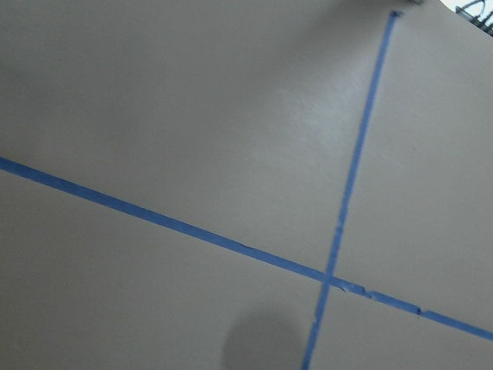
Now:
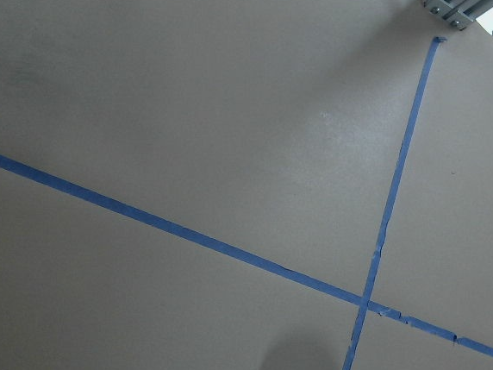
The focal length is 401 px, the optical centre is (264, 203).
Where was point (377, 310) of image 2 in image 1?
[340, 286]
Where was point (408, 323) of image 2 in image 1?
[371, 298]
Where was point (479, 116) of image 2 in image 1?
[439, 90]
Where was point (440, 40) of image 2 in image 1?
[398, 14]
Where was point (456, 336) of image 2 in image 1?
[420, 310]
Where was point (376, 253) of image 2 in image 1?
[338, 229]
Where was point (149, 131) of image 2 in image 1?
[98, 111]
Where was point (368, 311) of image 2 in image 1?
[331, 287]
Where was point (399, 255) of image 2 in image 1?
[361, 230]
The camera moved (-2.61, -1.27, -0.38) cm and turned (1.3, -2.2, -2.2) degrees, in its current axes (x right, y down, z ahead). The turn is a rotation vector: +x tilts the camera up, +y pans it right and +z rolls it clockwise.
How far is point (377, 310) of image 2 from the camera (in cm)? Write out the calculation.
Same point in image 1: (340, 286)
Lens distortion: small
With the camera's turn undone = (340, 286) rotated by (-1.3, 2.2, 2.2) degrees = (353, 299)
Parallax in x = 353 - 377 = -24 px
Pixels from centre = 353 - 264 = 89 px
Depth = (focal length · move right - pixels from centre · move ahead) / parallax = (401 · (-2.61) - 89 · (-0.38)) / (-24) = (-1046.61 - (-33.82)) / (-24) = -1012.79 / (-24) = 42.2 cm
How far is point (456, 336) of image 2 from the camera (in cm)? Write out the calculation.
Same point in image 1: (420, 310)
Lens distortion: small
With the camera's turn undone = (420, 310) rotated by (-1.3, 2.2, 2.2) degrees = (435, 328)
Parallax in x = 435 - 456 = -21 px
Pixels from centre = 435 - 264 = 171 px
Depth = (focal length · move right - pixels from centre · move ahead) / parallax = (401 · (-2.61) - 171 · (-0.38)) / (-21) = (-1046.61 - (-64.98)) / (-21) = -981.63 / (-21) = 46.7 cm
